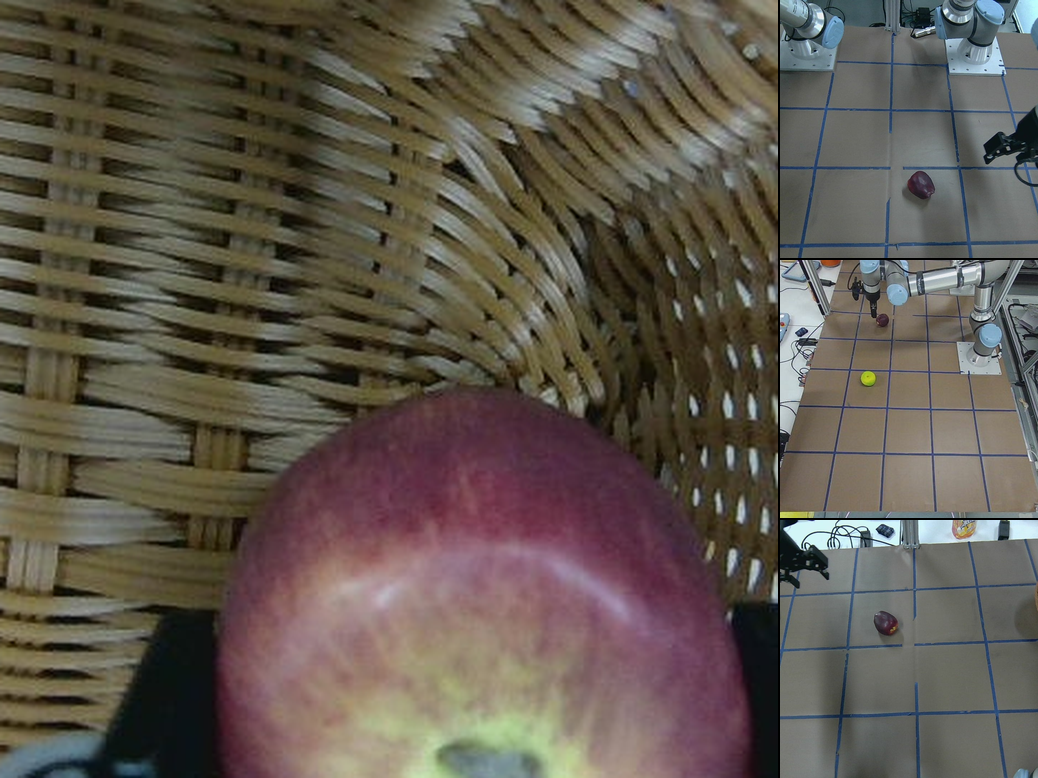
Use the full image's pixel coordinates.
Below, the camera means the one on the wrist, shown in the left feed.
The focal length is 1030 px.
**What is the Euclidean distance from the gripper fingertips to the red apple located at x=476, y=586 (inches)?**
About 1.6 in.

